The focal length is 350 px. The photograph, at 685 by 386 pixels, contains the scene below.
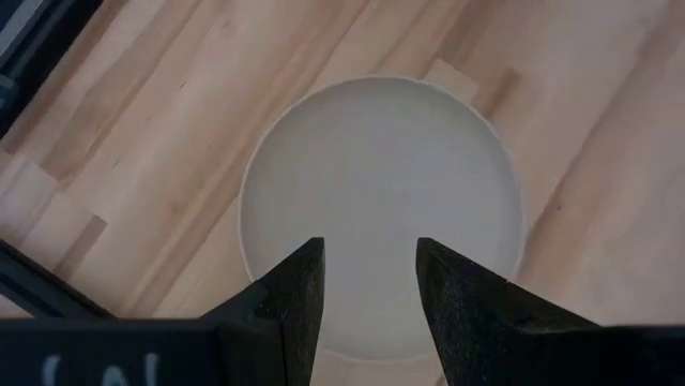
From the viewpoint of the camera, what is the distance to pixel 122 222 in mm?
264

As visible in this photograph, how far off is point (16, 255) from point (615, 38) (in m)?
0.499

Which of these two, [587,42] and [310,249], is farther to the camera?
[587,42]

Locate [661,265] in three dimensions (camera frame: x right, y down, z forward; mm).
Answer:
(252, 55, 273)

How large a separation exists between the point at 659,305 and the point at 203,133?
38.4 centimetres

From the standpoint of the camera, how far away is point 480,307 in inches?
2.66

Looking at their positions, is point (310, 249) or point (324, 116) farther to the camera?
point (324, 116)

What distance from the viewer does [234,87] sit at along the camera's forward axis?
0.273m

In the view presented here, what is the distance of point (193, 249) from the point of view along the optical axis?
264mm

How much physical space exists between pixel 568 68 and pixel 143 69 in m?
0.343

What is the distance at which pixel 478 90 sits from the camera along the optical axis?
0.911 feet

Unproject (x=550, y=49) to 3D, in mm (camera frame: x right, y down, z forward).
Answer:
(168, -120, 281)

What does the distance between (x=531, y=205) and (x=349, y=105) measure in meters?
0.164

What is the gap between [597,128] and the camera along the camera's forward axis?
0.912 feet

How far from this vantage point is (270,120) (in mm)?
272

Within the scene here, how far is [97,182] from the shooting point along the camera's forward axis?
10.46 inches

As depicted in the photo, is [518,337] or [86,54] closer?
[518,337]

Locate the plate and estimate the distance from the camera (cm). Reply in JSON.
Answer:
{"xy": [381, 204], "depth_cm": 27.0}
